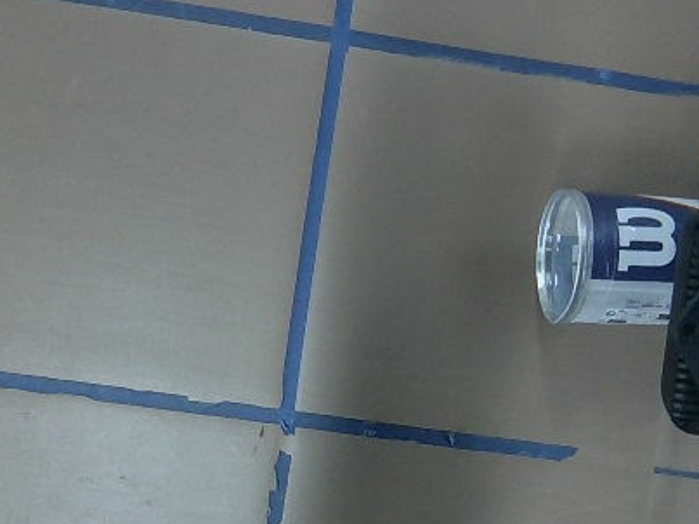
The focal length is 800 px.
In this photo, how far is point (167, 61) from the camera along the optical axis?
50.1cm

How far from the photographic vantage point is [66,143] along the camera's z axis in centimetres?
49.9

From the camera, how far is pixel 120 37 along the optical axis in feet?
1.641

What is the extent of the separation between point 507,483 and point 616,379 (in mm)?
96

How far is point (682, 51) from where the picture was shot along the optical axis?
0.511 meters

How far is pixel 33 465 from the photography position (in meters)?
0.496

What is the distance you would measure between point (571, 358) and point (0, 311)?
1.174 ft

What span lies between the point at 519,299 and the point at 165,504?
0.258 meters

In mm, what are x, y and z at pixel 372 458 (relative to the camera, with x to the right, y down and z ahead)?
(14, 125, 502)

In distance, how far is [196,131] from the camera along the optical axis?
1.644 ft

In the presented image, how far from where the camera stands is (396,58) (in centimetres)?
50.5

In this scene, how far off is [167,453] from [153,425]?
0.064 feet

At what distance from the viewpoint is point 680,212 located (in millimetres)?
436

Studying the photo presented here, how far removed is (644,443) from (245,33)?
1.181 ft

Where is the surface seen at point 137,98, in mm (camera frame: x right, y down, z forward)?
(-130, -100, 500)

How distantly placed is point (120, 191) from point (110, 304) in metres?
0.070

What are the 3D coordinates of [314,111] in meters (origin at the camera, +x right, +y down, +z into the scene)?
(-0.021, -0.093, 0.503)

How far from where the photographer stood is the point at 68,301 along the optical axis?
498 mm
